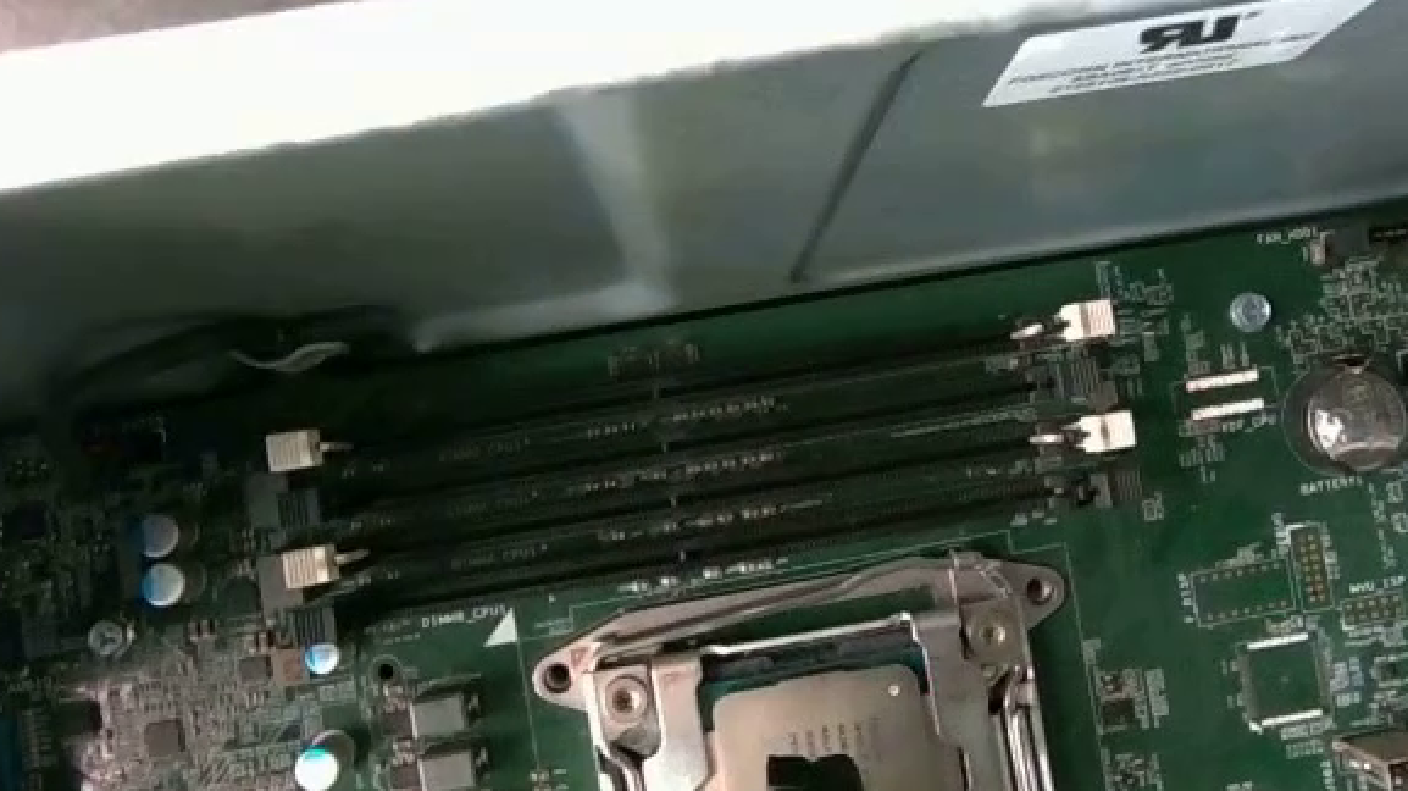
Q: If you measured straight from the cover at (635, 736) to the coin battery at (1348, 416) with a ruler, what would you get? Reply in plain English.
A: Close to 6 inches.
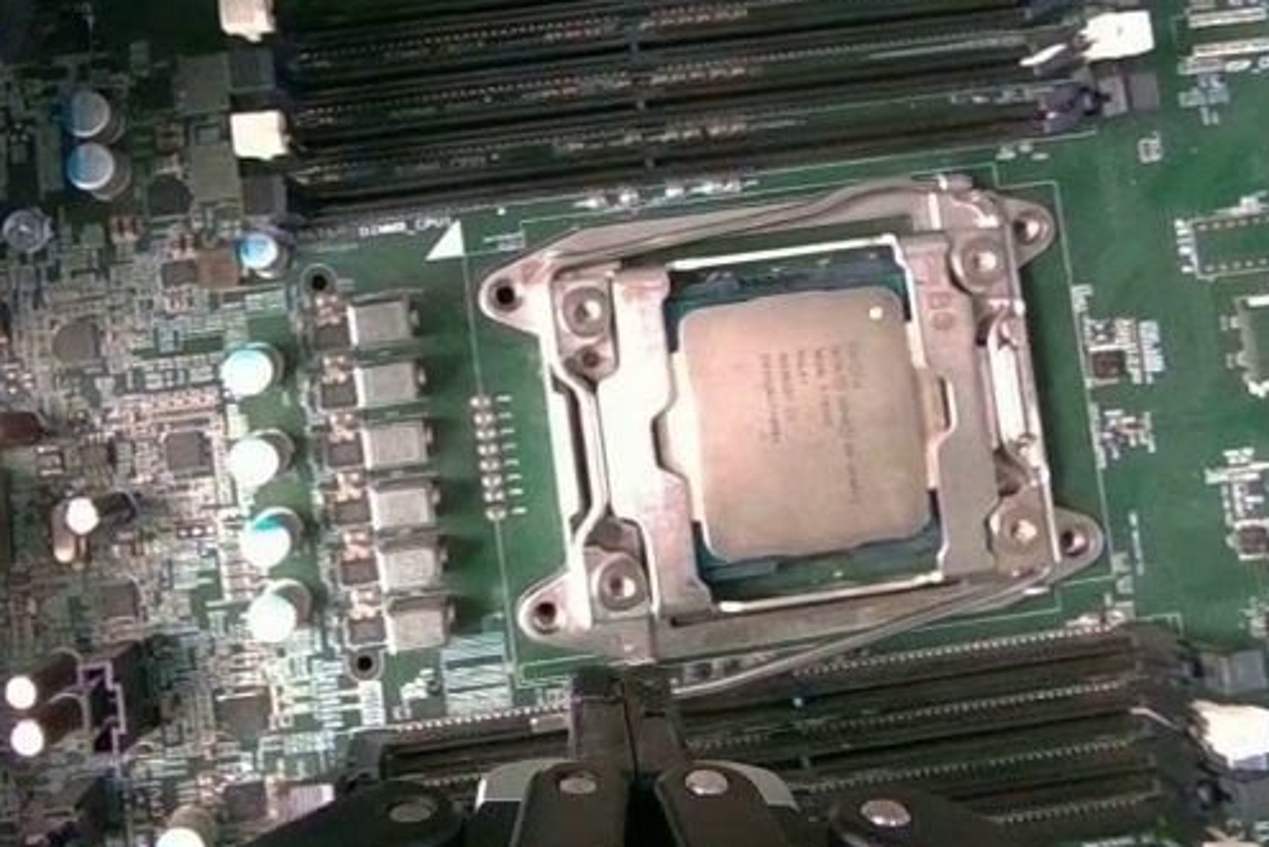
Q: If you measured straight from the motherboard at (108, 349) to the cover at (996, 397) with a ruler, what would you get? Reply in plain English.
A: Close to 6 inches.
